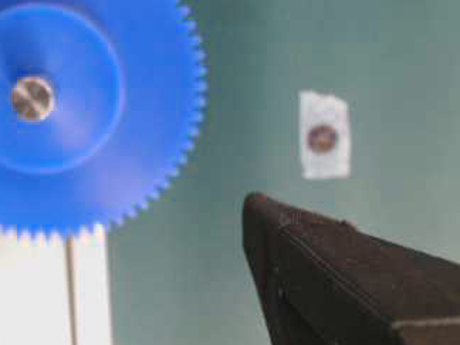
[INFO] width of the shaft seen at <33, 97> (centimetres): 1.2
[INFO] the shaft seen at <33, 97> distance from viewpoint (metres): 0.253
